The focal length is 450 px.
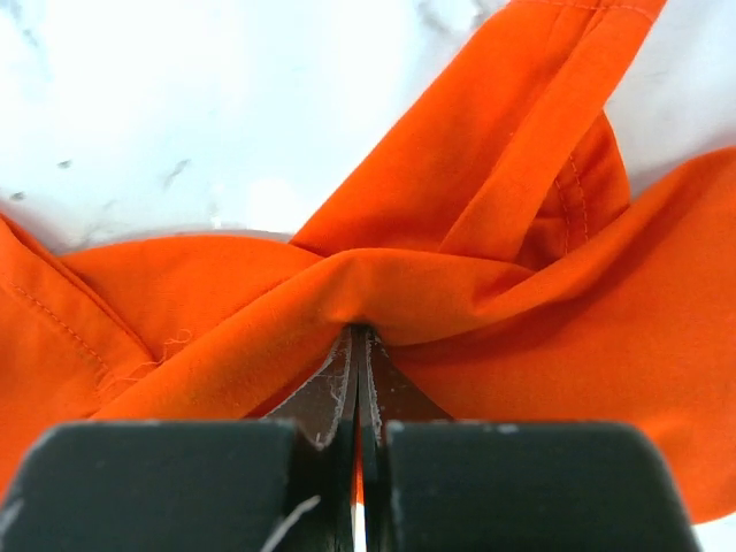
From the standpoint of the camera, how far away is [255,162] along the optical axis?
0.473ft

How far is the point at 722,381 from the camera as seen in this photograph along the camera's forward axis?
0.13 meters

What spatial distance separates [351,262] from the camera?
0.13m

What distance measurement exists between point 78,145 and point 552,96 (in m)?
0.15

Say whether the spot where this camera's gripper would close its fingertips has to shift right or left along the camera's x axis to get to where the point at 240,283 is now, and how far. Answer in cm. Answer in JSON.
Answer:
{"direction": "left", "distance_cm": 3.9}

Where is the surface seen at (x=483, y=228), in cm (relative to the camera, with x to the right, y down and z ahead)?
(3.5, -1.4, 13.3)

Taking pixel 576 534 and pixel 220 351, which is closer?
pixel 576 534

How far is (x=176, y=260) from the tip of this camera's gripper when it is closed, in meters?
0.07

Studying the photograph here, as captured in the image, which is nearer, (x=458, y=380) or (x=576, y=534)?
(x=576, y=534)

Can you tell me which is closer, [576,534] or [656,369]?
[576,534]

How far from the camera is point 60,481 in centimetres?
3.1

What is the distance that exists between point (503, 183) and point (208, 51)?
0.10m

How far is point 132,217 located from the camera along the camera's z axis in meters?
0.15

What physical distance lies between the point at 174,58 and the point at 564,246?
13.5cm

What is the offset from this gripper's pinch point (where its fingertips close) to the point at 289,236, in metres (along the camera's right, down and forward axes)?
(-0.024, -0.034, 0.001)

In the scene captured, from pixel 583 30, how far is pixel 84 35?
150 millimetres

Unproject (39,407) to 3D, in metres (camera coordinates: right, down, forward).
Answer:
(-0.117, 0.047, 0.159)

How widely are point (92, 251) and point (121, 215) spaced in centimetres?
1.6

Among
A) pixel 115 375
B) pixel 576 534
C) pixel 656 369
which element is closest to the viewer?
pixel 576 534

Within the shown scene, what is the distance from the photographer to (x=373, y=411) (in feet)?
0.27

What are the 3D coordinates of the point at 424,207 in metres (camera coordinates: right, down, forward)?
(0.018, -0.021, 0.139)

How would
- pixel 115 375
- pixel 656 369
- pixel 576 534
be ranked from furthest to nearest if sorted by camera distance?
pixel 115 375 → pixel 656 369 → pixel 576 534

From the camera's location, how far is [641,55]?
0.13 meters

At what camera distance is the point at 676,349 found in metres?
0.13

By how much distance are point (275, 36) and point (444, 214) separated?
7.4 cm

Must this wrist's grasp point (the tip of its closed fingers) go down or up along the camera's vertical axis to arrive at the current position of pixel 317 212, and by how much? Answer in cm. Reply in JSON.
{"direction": "up", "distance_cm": 4.1}

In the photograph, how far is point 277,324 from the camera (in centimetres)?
13.6
